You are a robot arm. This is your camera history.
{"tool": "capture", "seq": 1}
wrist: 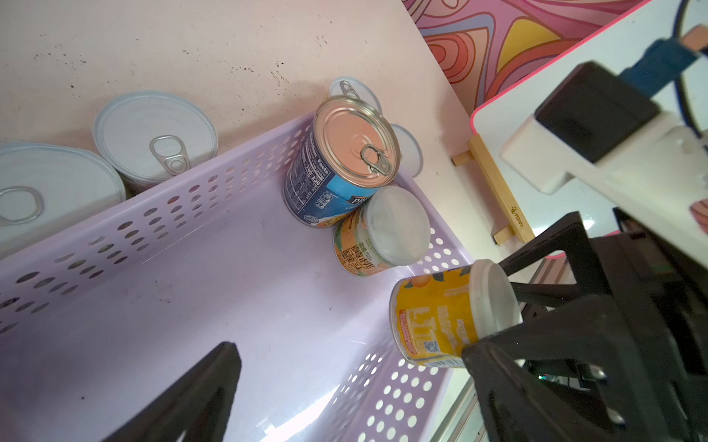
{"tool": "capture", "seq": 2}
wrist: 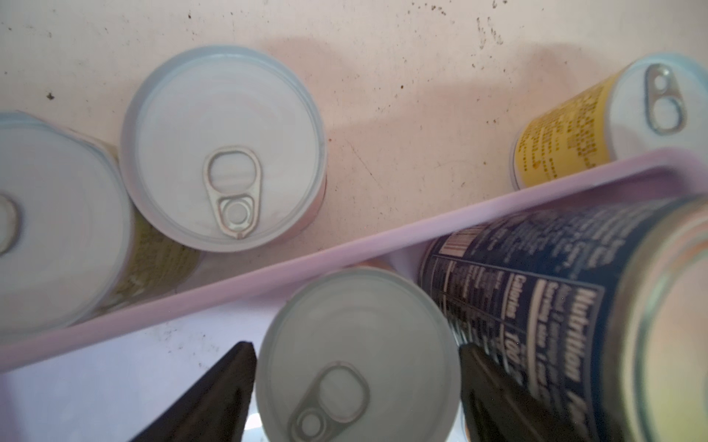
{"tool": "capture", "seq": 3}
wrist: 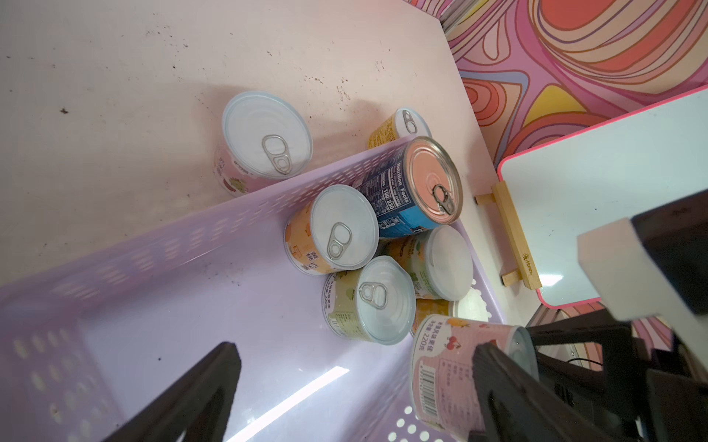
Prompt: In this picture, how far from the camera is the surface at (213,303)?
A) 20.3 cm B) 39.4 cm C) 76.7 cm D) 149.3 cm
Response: A) 20.3 cm

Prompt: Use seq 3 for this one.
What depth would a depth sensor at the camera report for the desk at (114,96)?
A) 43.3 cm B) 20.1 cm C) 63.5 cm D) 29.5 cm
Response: B) 20.1 cm

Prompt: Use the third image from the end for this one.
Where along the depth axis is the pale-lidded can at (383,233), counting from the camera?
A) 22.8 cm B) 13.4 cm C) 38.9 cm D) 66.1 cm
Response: A) 22.8 cm

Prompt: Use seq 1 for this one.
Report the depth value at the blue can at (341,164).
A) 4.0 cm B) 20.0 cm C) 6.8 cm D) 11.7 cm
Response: B) 20.0 cm

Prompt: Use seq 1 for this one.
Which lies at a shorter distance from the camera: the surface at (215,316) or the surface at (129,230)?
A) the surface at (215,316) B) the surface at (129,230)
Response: B) the surface at (129,230)

